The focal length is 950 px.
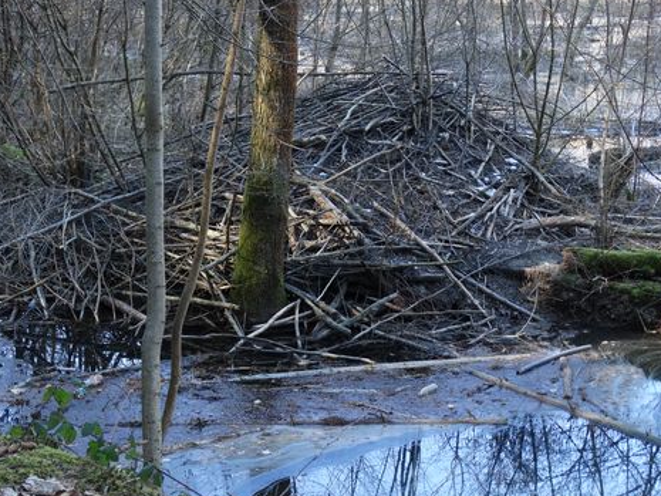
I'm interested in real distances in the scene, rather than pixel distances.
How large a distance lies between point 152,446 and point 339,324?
4.39 meters

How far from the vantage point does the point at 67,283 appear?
9833 millimetres

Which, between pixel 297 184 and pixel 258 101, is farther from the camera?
pixel 297 184

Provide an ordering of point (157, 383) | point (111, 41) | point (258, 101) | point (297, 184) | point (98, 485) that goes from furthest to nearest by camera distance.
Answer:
point (111, 41) → point (297, 184) → point (258, 101) → point (157, 383) → point (98, 485)

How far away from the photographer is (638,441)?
6984 mm

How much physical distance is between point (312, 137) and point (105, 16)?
2.86 m

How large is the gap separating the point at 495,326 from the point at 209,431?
3583mm

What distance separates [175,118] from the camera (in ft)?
41.7

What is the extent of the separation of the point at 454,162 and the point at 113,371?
18.0ft

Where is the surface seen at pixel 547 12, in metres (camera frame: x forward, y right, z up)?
(11.96, 2.77, 3.00)

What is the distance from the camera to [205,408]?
24.3 ft

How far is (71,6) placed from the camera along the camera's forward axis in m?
11.2

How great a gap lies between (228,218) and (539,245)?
137 inches

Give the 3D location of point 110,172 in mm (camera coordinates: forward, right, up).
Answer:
(10924, -2514, 862)

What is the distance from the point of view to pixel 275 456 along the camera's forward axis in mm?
6411

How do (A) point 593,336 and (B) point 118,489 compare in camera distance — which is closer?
(B) point 118,489

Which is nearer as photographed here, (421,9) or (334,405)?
(334,405)

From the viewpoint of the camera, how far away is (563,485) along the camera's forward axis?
21.6ft

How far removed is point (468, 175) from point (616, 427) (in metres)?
5.21

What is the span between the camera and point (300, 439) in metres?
6.73

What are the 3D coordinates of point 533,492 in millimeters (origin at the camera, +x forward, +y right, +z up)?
(6493, 1384, -1663)

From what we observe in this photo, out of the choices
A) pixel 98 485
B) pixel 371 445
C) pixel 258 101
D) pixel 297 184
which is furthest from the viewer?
pixel 297 184

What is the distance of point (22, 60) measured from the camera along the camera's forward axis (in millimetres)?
10804
